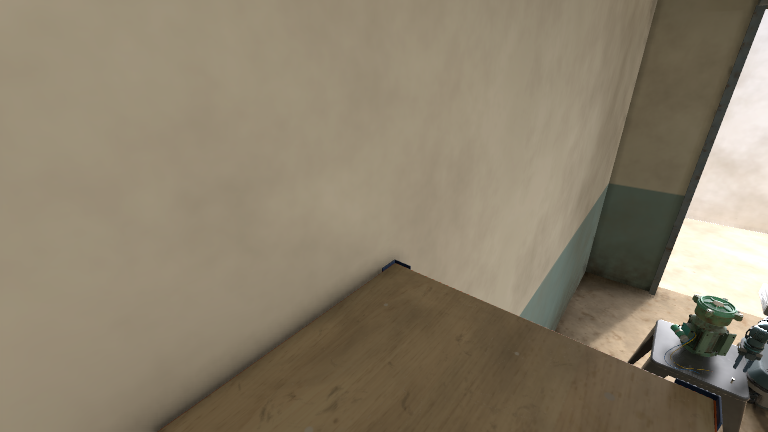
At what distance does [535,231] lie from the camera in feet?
4.66

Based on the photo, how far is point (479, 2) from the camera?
628 millimetres

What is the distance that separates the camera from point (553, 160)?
4.427 ft

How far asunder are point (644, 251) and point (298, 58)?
3806 millimetres

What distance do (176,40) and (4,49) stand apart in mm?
105

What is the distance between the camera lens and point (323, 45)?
15.45 inches

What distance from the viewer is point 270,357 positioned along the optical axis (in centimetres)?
43.4

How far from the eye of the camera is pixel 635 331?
279.6 cm

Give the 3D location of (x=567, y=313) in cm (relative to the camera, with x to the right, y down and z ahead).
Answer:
(165.5, 87.9, 301.6)

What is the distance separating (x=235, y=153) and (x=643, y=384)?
0.52 metres

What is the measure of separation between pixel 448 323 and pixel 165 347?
34.4cm

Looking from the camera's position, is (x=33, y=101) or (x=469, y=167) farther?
(x=469, y=167)

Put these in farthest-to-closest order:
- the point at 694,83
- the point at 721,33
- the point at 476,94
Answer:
the point at 694,83
the point at 721,33
the point at 476,94

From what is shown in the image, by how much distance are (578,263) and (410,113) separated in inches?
115.75

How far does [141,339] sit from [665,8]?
3.62m

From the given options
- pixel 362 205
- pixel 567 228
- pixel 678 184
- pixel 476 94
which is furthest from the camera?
pixel 678 184

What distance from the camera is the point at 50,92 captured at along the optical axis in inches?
9.19

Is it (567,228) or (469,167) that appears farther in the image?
(567,228)

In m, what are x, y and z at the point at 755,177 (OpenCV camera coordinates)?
(4.492, -0.466, 4.043)

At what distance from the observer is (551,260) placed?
74.02 inches

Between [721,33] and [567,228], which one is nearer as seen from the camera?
[567,228]

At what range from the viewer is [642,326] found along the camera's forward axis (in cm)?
284.4

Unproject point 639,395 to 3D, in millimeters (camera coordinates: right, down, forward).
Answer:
(282, 198, 368)
